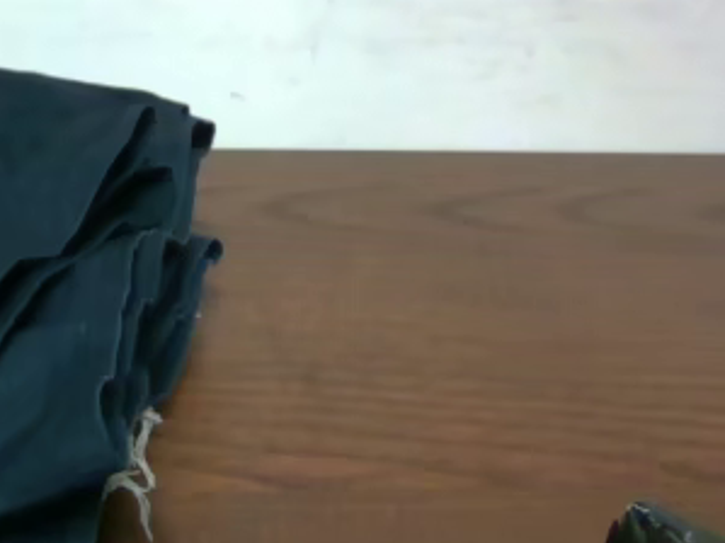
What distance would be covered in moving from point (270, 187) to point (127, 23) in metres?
0.15

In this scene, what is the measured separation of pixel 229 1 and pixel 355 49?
0.10 metres

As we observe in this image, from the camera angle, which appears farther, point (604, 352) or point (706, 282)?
point (706, 282)

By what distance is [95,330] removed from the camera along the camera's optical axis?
0.747 ft

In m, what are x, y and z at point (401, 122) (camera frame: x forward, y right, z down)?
(0.617, 0.027, -0.114)

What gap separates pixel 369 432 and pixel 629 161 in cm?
39.0

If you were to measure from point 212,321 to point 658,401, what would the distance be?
222 mm

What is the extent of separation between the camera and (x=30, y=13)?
52.1 centimetres

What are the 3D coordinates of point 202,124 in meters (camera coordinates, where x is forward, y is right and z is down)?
(0.384, -0.080, -0.073)

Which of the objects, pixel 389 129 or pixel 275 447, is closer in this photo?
pixel 275 447

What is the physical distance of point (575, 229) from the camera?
542 mm

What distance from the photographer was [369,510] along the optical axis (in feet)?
1.05

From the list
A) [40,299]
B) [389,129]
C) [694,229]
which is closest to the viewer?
[40,299]

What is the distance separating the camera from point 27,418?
0.20m

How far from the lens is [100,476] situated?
0.678ft

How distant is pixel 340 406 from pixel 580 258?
8.40 inches

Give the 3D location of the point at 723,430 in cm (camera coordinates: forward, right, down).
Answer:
(38.8, 16.2, 7.2)

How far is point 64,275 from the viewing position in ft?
0.81

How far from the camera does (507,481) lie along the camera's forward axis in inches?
13.49

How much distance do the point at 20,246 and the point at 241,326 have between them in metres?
0.18

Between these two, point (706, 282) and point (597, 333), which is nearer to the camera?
point (597, 333)

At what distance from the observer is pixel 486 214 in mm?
548

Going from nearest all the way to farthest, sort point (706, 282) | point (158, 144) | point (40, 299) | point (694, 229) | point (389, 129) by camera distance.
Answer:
point (40, 299)
point (158, 144)
point (706, 282)
point (694, 229)
point (389, 129)
